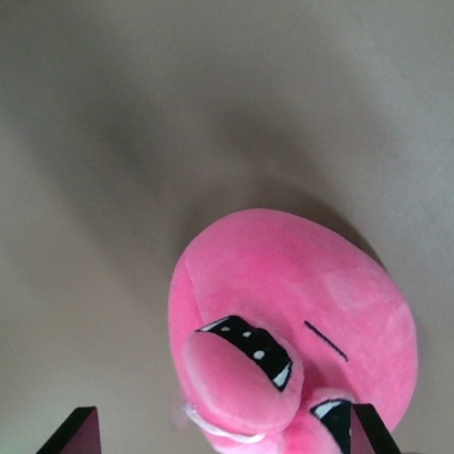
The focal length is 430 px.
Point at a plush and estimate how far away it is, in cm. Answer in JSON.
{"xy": [291, 327], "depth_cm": 23.7}
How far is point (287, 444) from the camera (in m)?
0.197
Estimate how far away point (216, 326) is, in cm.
21.1
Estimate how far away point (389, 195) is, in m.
0.323
